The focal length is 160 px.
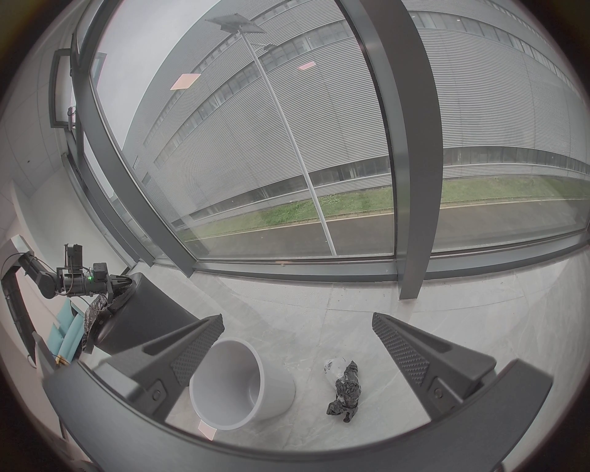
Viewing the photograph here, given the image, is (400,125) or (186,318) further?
(186,318)

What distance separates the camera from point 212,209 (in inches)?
28.87

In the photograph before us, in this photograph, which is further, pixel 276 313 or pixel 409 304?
pixel 276 313

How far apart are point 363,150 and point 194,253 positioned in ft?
4.397

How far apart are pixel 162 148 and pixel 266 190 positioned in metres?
0.593

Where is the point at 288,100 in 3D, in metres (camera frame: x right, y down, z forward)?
(-0.016, -0.359, 0.342)

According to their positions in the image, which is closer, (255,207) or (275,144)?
(275,144)

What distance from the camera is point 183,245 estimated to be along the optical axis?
1.138 meters

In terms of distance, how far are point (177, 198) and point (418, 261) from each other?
1113 millimetres

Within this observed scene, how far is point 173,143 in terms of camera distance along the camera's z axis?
532mm

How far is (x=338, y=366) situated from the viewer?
346 mm

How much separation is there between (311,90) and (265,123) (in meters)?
0.162

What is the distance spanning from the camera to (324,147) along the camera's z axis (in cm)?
40.3

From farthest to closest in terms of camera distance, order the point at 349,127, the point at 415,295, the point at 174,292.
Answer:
1. the point at 174,292
2. the point at 415,295
3. the point at 349,127

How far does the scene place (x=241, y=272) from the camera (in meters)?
0.883

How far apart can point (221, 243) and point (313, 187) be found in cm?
68.6

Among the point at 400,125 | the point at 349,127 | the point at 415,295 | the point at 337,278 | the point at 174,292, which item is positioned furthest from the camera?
the point at 174,292

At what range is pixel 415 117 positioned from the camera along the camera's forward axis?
167 mm

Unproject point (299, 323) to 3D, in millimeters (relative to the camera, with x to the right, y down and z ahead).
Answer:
(19, 332, 567)

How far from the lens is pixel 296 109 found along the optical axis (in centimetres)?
35.4

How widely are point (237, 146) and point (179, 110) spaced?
31.0cm

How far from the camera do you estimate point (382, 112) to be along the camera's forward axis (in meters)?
0.284

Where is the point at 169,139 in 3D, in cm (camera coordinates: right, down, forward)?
(-54.9, -42.7, 52.1)
